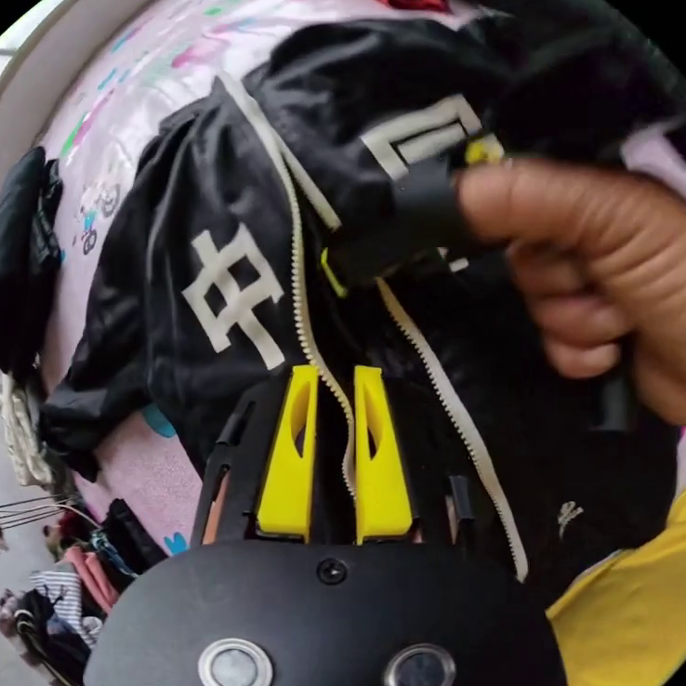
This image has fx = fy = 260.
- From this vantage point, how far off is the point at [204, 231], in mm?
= 188
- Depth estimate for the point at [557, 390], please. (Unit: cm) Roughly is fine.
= 16
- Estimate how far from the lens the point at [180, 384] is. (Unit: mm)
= 209
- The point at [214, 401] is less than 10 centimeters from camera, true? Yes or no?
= no
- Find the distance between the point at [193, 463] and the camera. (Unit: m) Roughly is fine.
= 0.22
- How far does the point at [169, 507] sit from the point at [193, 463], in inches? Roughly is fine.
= 7
